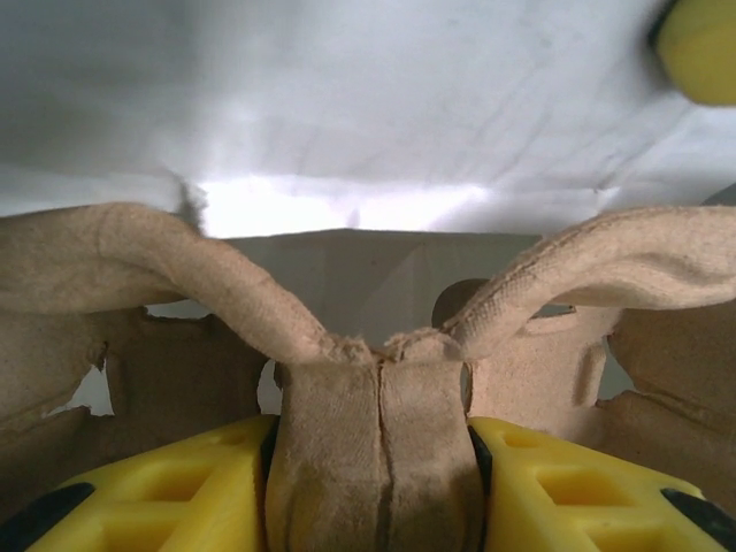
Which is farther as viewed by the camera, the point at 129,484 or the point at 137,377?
the point at 137,377

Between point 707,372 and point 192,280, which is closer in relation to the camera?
point 192,280

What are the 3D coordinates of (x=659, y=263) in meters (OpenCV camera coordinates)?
(0.049, -0.002, 0.074)

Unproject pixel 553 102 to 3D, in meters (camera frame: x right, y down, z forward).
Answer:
(0.023, -0.021, 0.055)

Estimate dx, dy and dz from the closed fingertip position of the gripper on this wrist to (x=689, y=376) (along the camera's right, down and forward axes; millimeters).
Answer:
(80, -9, 19)

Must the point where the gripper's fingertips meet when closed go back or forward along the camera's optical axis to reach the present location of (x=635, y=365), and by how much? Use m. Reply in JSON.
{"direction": "forward", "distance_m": 0.029}

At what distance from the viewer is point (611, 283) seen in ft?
0.256

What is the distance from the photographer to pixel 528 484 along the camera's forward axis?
0.207 feet

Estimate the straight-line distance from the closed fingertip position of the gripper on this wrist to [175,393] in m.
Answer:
0.046

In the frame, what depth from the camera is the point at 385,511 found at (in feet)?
0.215

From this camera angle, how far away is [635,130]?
6.6 cm

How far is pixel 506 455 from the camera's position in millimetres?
71

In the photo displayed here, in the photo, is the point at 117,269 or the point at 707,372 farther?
the point at 707,372

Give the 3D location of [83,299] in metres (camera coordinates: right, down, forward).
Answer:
(-0.049, 0.004, 0.076)

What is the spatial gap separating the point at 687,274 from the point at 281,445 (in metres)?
0.073

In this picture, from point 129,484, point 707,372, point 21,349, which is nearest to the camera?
point 129,484

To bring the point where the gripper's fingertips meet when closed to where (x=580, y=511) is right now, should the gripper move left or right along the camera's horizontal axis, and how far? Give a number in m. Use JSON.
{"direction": "right", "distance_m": 0.026}

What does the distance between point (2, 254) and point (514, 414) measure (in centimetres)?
10.5

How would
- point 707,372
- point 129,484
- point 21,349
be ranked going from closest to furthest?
point 129,484 → point 21,349 → point 707,372

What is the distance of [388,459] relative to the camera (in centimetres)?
6.6

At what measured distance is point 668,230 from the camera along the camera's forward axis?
6.9 cm

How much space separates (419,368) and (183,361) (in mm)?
57

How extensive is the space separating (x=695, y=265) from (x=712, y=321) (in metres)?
0.047

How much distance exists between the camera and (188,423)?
102 millimetres

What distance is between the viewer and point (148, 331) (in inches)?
3.86

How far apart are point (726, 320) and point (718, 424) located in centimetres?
2.5

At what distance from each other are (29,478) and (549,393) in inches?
4.65
